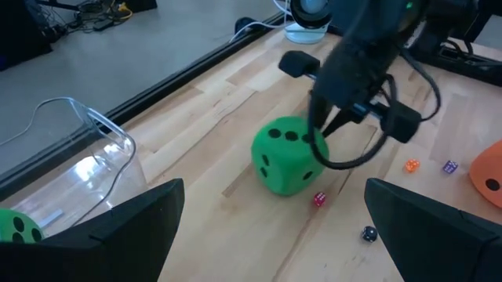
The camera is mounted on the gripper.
Prompt: If this shot were displayed unmirrored, unlike a selfie preview, is the orange die at (412, 164) on the right or left of the green die at (288, 167)?
[A] right
[B] left
Response: A

Prompt: To slide the green die at (288, 167) toward the orange die at (412, 164), which way do I push it, left or right, from the camera's view?
[A] left
[B] right
Response: B

